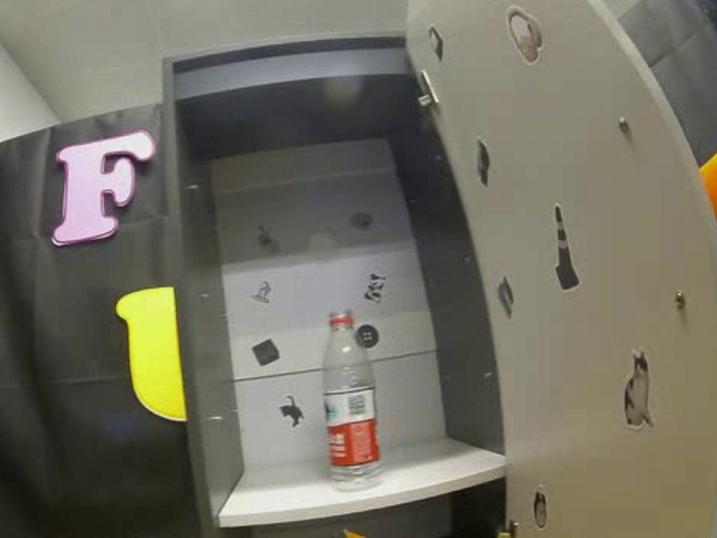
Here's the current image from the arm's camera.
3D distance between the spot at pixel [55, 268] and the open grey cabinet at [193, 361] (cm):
79.9
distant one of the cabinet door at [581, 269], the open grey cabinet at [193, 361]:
open grey cabinet
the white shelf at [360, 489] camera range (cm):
55.8
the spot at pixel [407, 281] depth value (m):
0.932
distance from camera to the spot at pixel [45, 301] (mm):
1014
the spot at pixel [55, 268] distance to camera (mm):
1054
